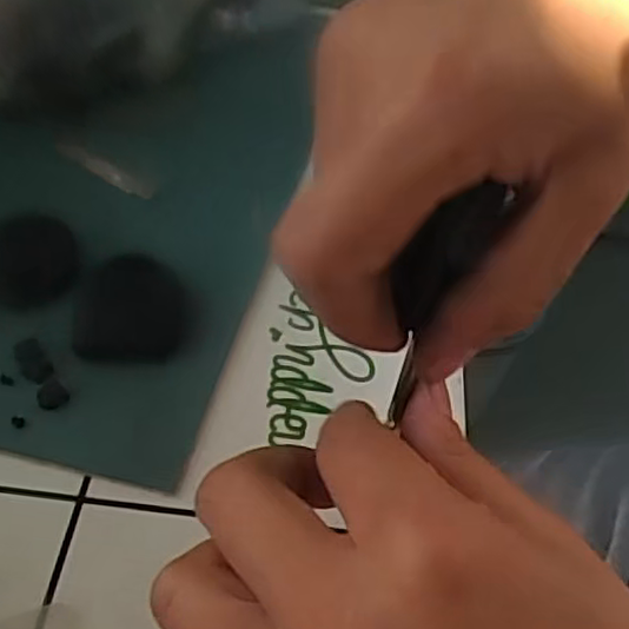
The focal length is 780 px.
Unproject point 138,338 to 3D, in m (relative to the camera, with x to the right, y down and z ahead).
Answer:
(-0.054, 0.007, 0.236)

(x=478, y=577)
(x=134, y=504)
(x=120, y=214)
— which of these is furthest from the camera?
(x=120, y=214)

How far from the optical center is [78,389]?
0.226m

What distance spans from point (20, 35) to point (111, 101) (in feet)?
0.136

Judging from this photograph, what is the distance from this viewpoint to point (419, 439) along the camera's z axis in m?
0.177

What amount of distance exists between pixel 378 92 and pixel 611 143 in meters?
0.046

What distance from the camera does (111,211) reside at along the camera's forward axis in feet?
0.896

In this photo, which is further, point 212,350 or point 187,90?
point 187,90

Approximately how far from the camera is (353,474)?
0.150 m

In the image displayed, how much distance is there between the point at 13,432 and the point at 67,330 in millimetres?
36

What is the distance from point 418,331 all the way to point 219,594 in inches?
2.62

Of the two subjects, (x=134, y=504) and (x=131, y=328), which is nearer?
(x=134, y=504)

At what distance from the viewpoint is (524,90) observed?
0.133m

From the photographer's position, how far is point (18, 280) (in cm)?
25.0

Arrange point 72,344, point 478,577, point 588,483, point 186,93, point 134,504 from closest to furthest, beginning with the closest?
point 478,577
point 134,504
point 72,344
point 186,93
point 588,483

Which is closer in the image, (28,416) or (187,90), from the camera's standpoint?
(28,416)

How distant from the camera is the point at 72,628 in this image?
18.2 centimetres

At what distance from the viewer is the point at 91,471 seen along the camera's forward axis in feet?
0.692

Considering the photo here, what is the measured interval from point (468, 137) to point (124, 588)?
13.5cm

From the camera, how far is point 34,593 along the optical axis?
0.611 ft

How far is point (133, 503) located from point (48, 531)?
22 millimetres

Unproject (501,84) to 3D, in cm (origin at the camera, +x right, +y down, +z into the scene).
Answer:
(3.1, -3.8, 13.0)

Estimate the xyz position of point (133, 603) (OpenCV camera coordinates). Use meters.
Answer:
(-0.044, 0.071, 0.189)
